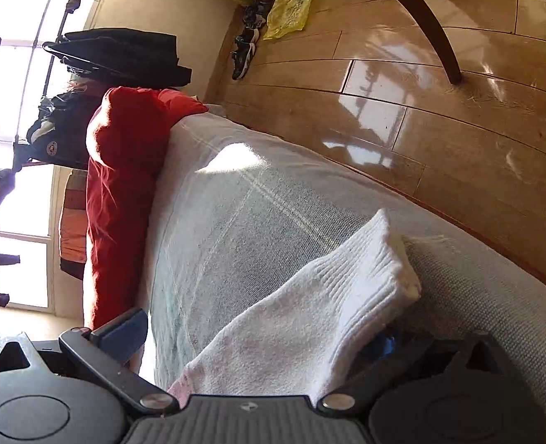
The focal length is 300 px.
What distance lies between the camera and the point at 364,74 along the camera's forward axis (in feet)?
2.872

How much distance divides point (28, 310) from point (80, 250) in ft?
4.876

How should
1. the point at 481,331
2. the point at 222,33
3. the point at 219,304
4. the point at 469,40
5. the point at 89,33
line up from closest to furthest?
the point at 481,331
the point at 219,304
the point at 469,40
the point at 89,33
the point at 222,33

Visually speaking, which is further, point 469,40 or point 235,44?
point 235,44

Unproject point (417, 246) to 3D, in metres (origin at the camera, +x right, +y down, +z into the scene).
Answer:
(0.069, 0.011, 0.136)

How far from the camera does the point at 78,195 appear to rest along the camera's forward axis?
1563mm

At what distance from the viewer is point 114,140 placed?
522mm

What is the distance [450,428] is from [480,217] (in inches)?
24.87

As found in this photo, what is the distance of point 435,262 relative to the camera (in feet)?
0.414

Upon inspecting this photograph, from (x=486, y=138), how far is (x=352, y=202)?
0.551 metres

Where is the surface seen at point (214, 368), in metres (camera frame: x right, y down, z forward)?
(-0.041, 0.105, 0.202)

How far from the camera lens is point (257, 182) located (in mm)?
260

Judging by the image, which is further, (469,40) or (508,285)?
(469,40)

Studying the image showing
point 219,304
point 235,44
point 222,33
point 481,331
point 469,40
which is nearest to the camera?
point 481,331

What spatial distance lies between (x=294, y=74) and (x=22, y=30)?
2.038 metres

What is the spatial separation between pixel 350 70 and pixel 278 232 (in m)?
0.928

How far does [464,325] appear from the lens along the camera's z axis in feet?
0.325

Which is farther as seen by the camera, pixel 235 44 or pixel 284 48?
pixel 235 44

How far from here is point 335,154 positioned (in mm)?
975

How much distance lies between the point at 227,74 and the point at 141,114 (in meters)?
1.658

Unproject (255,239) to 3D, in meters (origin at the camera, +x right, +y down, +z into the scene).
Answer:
(-0.013, 0.013, 0.230)

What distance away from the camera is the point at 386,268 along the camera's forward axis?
0.337 ft

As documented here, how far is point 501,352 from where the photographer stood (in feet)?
0.213
